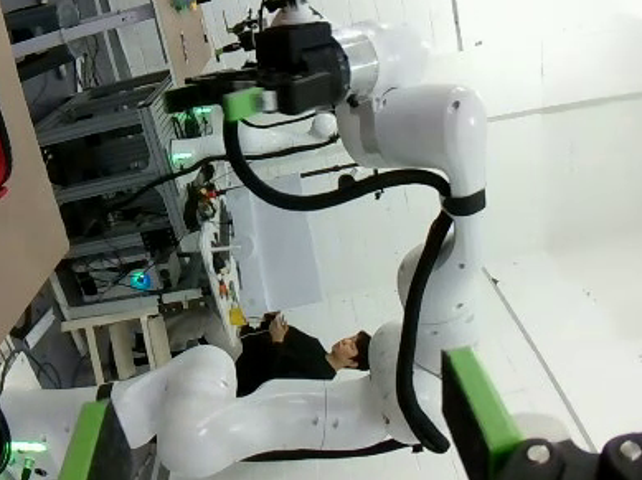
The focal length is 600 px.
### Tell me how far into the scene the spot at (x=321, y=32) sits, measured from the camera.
Approximately 57.2 centimetres.

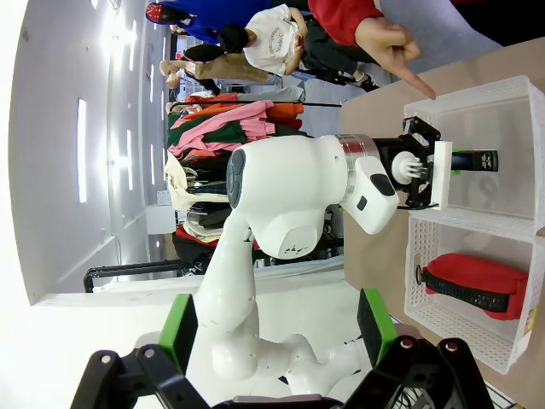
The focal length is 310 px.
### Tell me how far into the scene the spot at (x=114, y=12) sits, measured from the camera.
Approximately 349.4 centimetres.

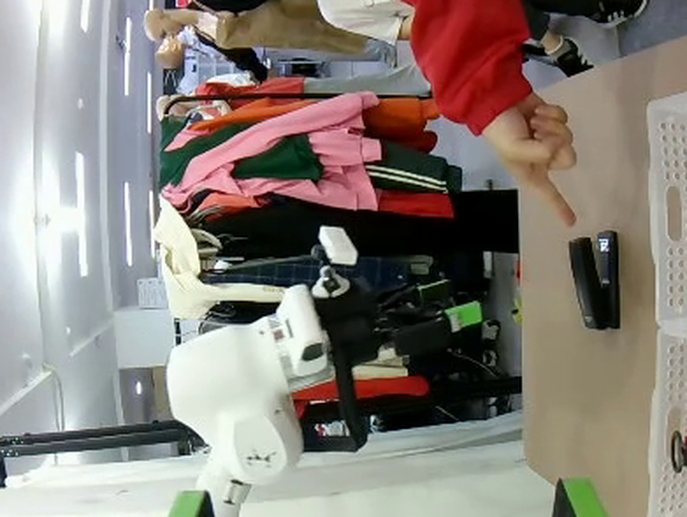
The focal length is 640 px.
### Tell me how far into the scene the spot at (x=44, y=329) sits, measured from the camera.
Approximately 386.3 centimetres.

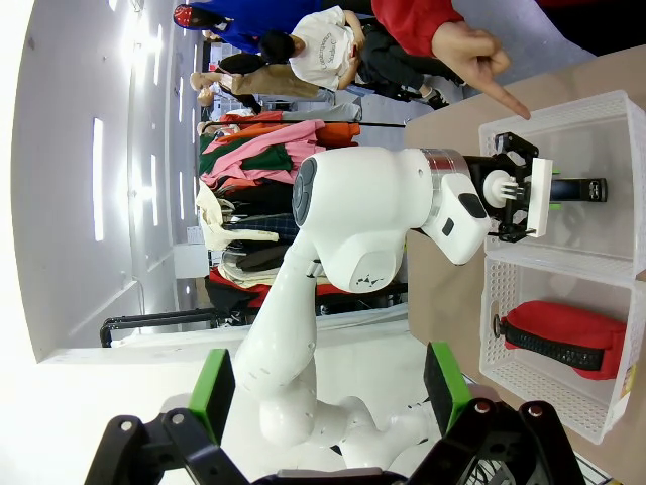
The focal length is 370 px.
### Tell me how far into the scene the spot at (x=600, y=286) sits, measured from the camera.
Approximately 40.6 centimetres.

